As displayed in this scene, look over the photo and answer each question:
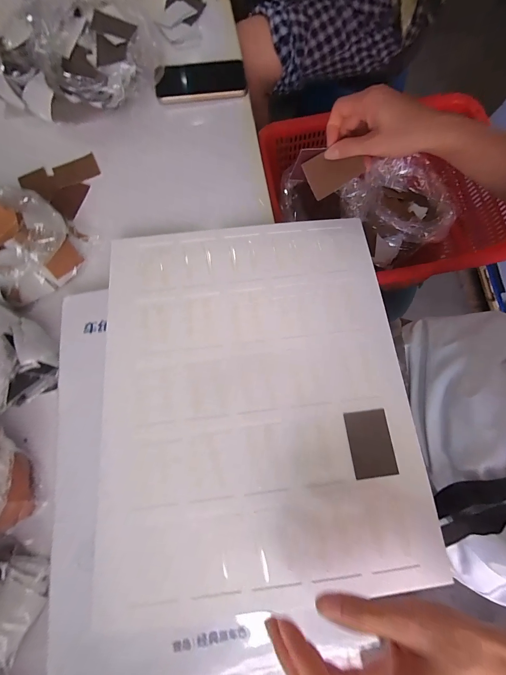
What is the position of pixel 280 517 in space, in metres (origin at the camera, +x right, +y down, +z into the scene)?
(0.030, 0.184, 0.312)

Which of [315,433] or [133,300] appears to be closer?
[315,433]

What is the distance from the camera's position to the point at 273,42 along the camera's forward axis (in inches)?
21.79

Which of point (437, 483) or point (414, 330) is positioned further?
point (414, 330)

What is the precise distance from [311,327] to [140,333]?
0.21 metres

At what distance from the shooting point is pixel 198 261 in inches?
15.18

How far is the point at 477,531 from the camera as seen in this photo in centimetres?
31.4

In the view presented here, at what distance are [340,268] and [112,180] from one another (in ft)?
1.29

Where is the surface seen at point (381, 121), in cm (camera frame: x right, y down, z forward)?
(13.6, -22.9, 28.0)

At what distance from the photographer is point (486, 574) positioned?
13.26 inches

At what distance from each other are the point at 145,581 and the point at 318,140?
0.74 meters

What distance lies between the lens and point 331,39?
57.1 centimetres

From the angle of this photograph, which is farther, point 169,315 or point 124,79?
point 124,79

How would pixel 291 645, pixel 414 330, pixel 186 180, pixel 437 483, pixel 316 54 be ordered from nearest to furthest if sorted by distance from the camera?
pixel 291 645 → pixel 437 483 → pixel 414 330 → pixel 186 180 → pixel 316 54

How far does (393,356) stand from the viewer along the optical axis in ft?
1.10

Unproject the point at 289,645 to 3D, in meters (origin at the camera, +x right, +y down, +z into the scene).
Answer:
(0.026, 0.209, 0.213)

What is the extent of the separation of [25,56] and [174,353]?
1.792 ft

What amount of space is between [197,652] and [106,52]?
0.79 m

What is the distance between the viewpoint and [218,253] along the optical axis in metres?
0.39

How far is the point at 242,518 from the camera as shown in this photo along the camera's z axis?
1.030ft

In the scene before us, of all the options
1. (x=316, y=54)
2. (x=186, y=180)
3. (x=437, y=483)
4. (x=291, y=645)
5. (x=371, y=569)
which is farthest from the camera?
(x=316, y=54)

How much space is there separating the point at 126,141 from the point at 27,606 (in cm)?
61.1

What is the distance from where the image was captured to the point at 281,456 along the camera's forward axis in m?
0.33
